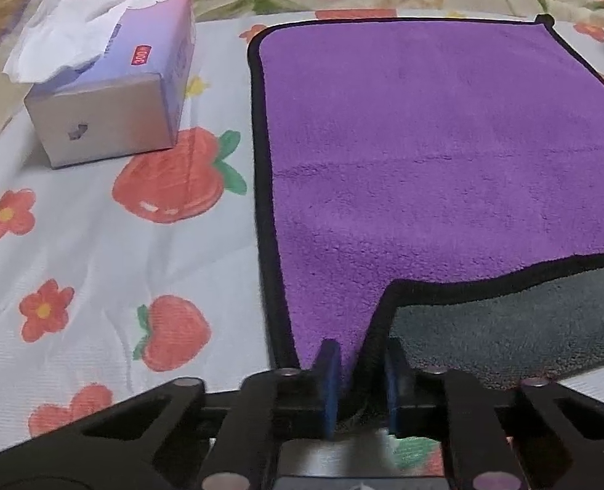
Point to the tissue box. (Use "N/A" if it's out of view.)
Answer: (113,89)
Which one is more in the foreground, the surface at (181,206) or the surface at (127,486)?
Answer: The surface at (127,486)
Point to the purple towel, then give the depth in m. (Use "N/A" if it's out of view.)
Answer: (439,139), 0.264 meters
